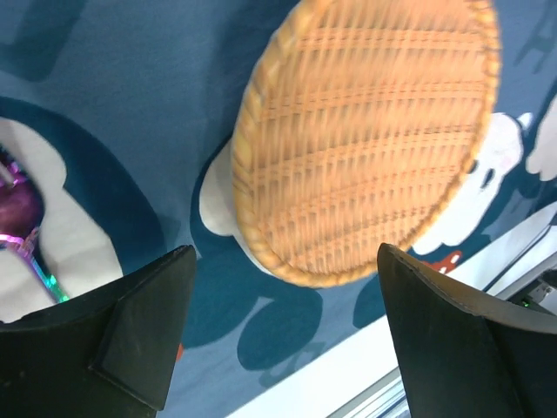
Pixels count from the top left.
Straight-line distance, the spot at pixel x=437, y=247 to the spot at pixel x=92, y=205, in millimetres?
281 millimetres
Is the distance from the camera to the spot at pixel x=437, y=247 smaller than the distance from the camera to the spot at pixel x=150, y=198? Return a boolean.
False
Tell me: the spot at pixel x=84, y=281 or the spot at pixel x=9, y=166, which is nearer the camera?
The spot at pixel x=9, y=166
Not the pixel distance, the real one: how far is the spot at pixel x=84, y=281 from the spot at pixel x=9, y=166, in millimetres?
58 millimetres
